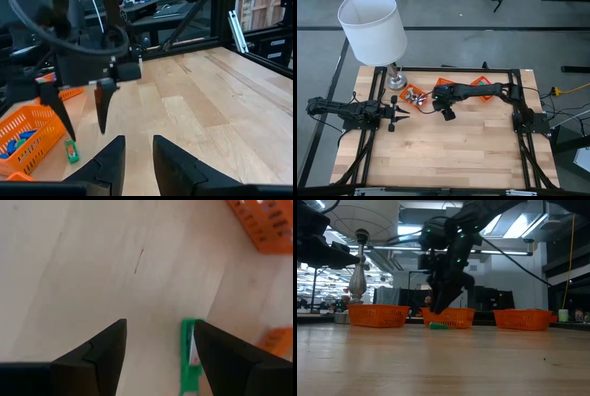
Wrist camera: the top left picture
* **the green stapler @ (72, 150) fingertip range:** 9.4 inches
